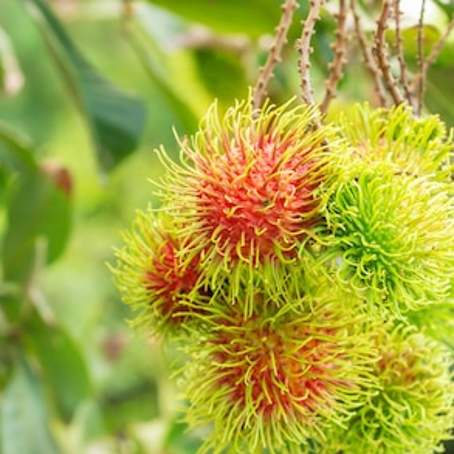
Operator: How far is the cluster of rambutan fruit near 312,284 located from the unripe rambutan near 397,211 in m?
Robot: 0.031 m
